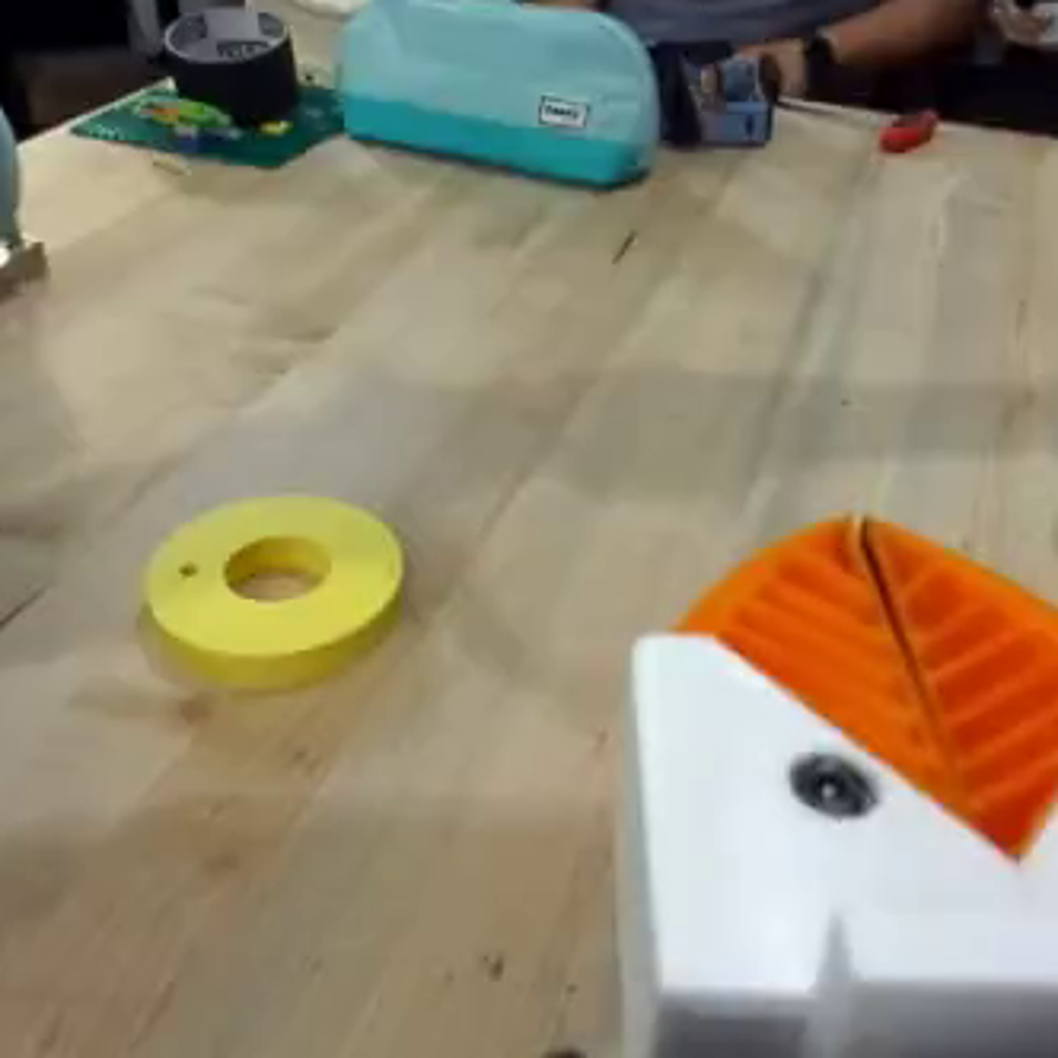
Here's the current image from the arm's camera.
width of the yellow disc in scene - 8.5 cm
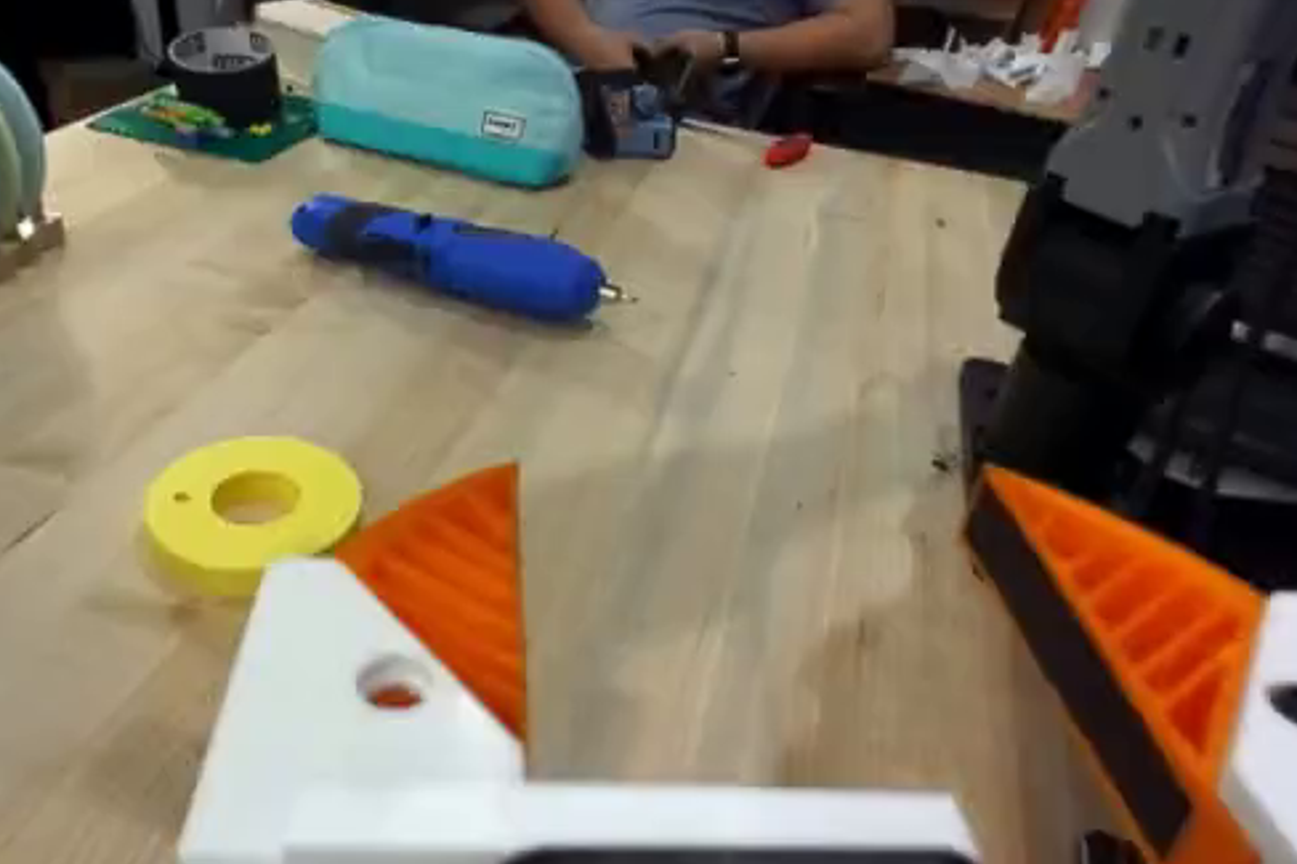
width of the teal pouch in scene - 10.2 cm
